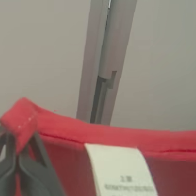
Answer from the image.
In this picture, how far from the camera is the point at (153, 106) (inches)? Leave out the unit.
20
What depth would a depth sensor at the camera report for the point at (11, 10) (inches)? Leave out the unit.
13
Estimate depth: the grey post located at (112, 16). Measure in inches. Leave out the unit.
16
